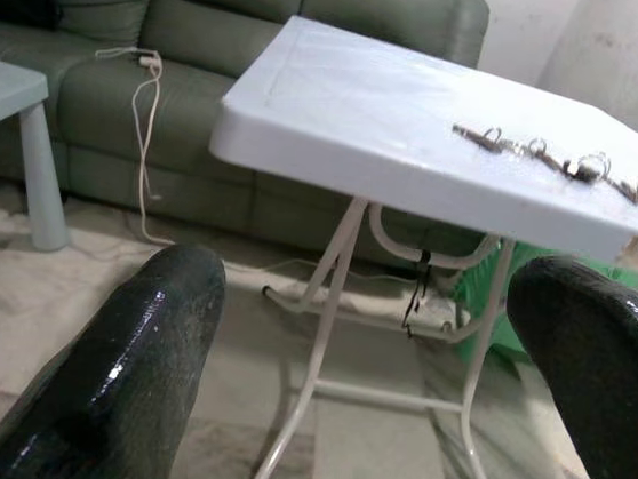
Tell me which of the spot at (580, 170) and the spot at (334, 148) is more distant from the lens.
The spot at (580, 170)

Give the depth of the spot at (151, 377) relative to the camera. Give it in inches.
3 inches

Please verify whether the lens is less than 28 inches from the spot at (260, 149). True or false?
True

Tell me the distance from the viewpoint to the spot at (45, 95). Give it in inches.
39 inches

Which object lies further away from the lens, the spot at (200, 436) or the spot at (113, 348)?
The spot at (200, 436)

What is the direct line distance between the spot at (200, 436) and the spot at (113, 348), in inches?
37 inches

